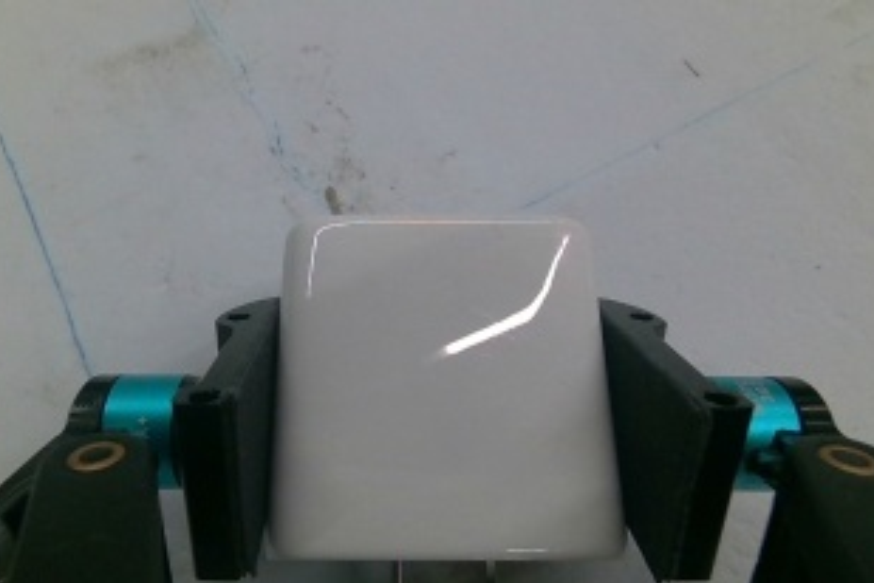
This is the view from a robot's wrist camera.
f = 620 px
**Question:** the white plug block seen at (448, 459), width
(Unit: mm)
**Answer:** about 40 mm

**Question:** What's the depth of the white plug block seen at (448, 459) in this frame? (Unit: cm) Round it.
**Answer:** about 7 cm

